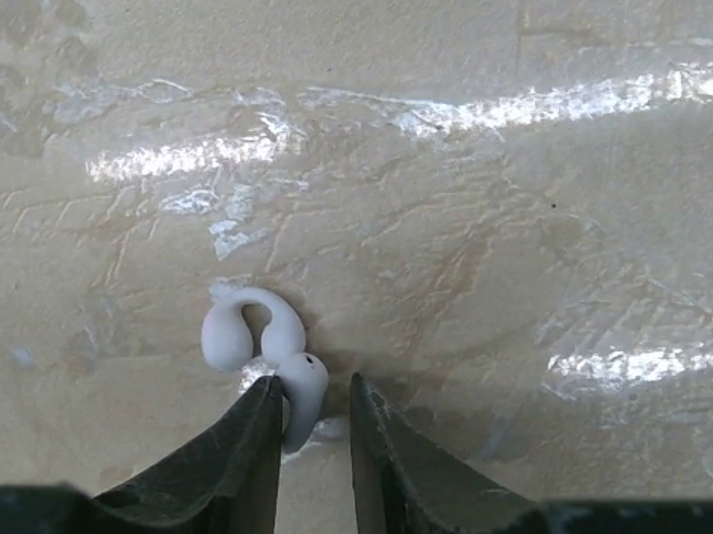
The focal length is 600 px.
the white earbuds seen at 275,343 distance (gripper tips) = 1.8 centimeters
